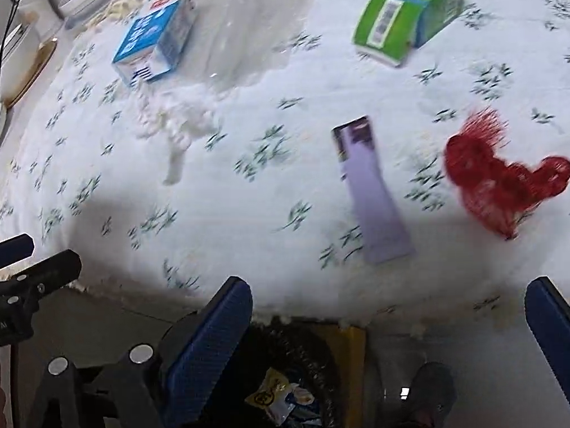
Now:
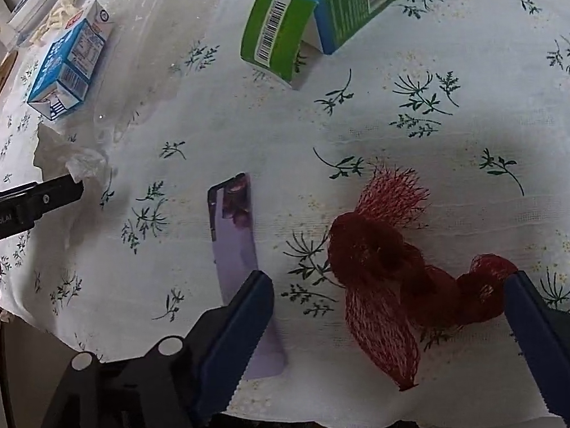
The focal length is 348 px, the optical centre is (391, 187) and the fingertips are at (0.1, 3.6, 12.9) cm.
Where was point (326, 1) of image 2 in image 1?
[429, 7]
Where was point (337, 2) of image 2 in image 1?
[432, 10]
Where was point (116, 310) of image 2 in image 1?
[227, 228]
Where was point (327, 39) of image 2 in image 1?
[421, 36]
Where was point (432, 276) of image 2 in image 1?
[517, 171]
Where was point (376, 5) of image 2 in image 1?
[448, 18]
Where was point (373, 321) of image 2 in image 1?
[479, 205]
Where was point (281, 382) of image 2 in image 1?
[409, 262]
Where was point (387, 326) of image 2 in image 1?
[489, 206]
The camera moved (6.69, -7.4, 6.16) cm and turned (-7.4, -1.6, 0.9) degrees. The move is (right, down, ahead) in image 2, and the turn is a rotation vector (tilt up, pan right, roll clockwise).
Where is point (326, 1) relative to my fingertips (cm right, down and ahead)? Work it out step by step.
In image 1: (429, 7)
Lens distortion: too large to triangulate
Estimated depth ≈ 16.2 cm
Right of the camera ≈ -3.4 cm
Down from the camera ≈ -9.7 cm
Offset = (right, down, depth) - fingertips = (-3.4, -9.7, 16.2) - (0.1, 3.6, 12.9) = (-3.5, -13.3, 3.3) cm
Would the fingertips close on that exact spot? no
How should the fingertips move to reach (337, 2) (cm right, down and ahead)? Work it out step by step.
In image 1: (432, 10)
Lens distortion: too large to triangulate
Estimated depth ≈ 17.0 cm
Right of the camera ≈ -3.0 cm
Down from the camera ≈ -10.1 cm
Offset = (right, down, depth) - fingertips = (-3.0, -10.1, 17.0) - (0.1, 3.6, 12.9) = (-3.1, -13.7, 4.1) cm
Would the fingertips close on that exact spot? no
